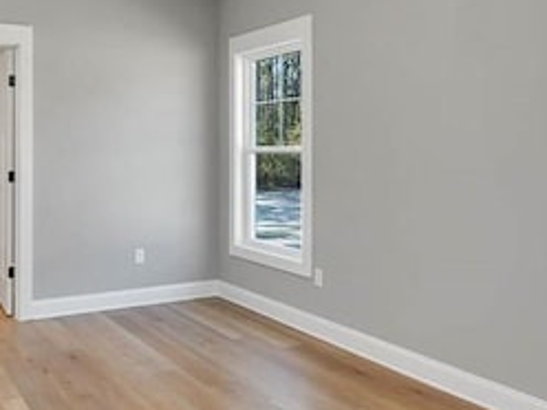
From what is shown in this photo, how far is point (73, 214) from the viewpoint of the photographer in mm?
4568

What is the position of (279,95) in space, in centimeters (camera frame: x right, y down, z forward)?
(2, -84, 471)

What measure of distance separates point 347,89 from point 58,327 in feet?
8.28

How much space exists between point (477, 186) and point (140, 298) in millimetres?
2778

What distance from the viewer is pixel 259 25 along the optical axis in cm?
466

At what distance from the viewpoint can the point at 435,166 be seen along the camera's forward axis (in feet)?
11.2

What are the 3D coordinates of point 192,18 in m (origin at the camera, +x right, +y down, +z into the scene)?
(-0.68, -1.55, 4.99)

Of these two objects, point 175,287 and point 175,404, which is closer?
point 175,404

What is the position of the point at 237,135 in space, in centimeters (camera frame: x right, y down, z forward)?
(-32, -58, 507)

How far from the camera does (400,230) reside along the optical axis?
3.63 metres

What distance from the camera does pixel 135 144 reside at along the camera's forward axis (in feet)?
15.8

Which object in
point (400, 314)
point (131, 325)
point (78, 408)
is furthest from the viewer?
point (131, 325)

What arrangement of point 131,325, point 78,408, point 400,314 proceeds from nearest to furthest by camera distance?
point 78,408
point 400,314
point 131,325

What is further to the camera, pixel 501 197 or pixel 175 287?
pixel 175 287

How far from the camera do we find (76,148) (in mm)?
4533

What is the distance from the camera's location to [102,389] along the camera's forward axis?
10.5ft

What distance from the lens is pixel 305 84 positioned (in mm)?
4255

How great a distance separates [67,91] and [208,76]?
1222 mm

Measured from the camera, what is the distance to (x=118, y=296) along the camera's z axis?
15.7 feet

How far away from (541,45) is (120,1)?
306cm

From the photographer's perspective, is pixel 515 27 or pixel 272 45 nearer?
pixel 515 27

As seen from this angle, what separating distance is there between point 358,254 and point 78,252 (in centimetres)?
210

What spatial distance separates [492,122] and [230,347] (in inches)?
79.5
